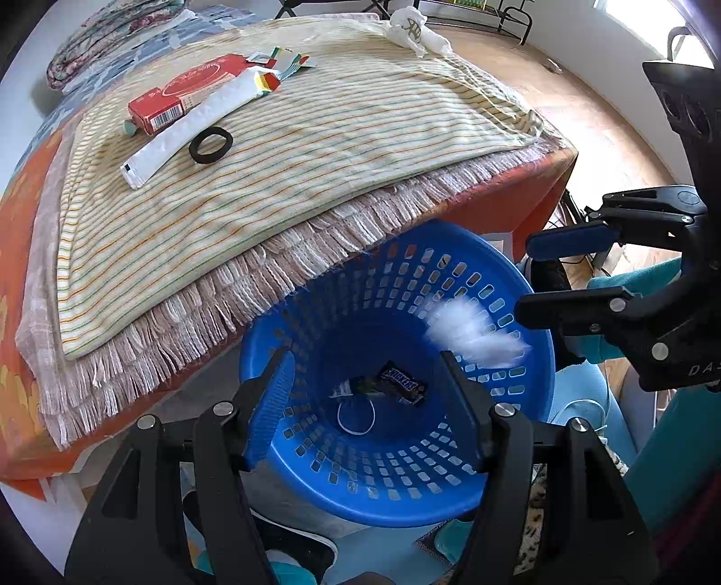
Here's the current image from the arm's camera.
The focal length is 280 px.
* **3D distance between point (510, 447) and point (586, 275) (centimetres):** 72.0
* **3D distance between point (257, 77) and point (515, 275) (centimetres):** 29.5
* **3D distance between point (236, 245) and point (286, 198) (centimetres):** 4.3
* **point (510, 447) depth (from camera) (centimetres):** 5.7
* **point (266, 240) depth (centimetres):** 15.2
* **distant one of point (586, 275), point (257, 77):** point (586, 275)
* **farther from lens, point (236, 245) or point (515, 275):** point (515, 275)
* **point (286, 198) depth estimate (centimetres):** 16.1
